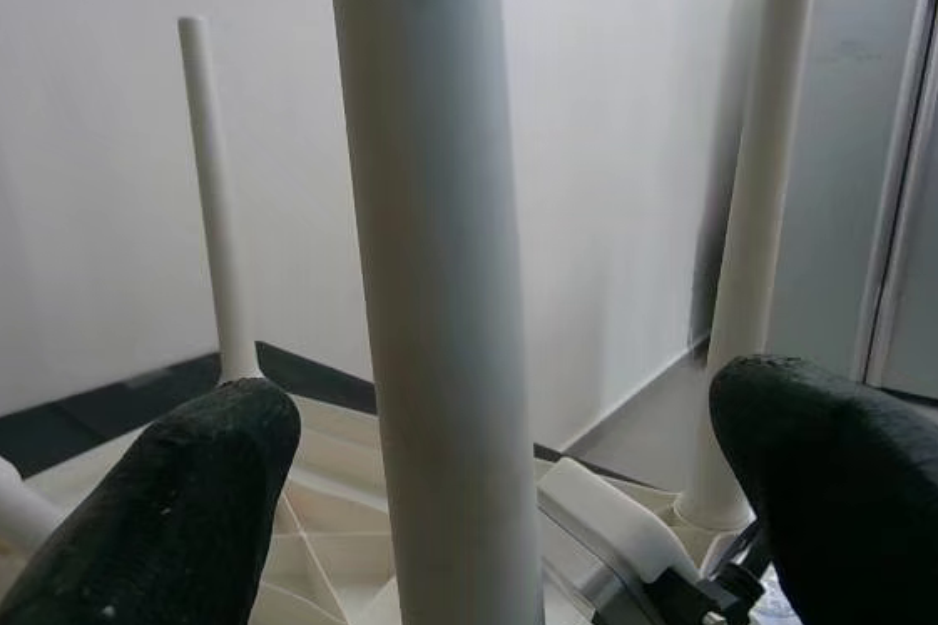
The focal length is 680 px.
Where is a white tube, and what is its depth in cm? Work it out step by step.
Pixel: (480, 577)
Edges: (368, 319), (521, 308)
Span in the image = √((521 − 368)² + (319 − 308)²) = 153 px
Real span ≈ 2.3 cm
Depth = focal length × real span / span in the image = 680 × 2.3 / 153 = 10.2 cm
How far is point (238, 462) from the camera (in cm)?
7.8
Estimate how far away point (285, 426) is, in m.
0.093
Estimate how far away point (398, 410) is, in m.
0.098
